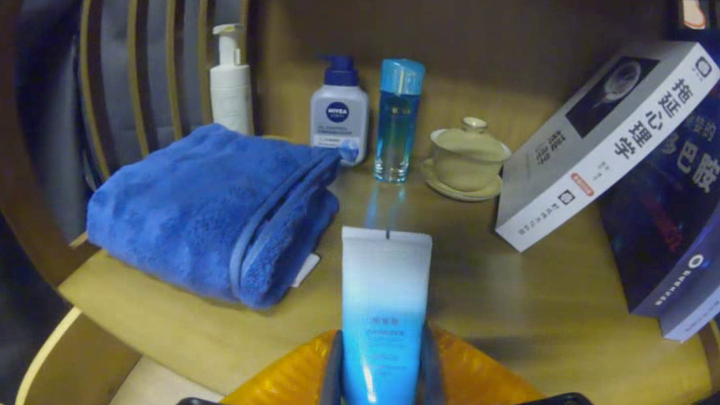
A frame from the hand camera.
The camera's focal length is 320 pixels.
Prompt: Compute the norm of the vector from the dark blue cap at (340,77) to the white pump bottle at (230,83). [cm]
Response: roughly 11.5 cm

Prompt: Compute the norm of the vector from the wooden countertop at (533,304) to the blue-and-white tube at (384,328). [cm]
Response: roughly 12.9 cm

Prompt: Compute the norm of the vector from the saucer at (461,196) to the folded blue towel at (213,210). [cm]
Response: roughly 21.1 cm

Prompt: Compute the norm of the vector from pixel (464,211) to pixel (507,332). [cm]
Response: roughly 14.5 cm

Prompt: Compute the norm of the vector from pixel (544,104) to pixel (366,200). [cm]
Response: roughly 23.8 cm

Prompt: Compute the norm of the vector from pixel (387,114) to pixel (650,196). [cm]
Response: roughly 25.6 cm

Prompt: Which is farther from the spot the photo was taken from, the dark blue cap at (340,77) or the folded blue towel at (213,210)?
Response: the dark blue cap

